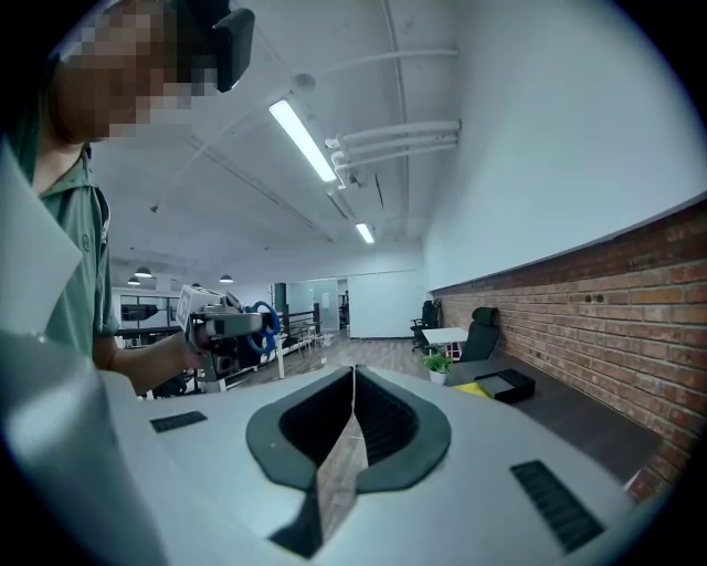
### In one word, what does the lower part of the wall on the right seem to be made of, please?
Brick

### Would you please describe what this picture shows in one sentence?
A wide-angle view from a gripper shows its dark jaws in front of an open office with chairs, a potted plant and ceiling lights, while a person in a green shirt holds a device on the left.

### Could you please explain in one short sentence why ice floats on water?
Ice floats because it is less dense than liquid water.

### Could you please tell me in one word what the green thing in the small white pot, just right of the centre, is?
Plant

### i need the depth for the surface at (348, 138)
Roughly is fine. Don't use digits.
One hundred twenty-four centimetres

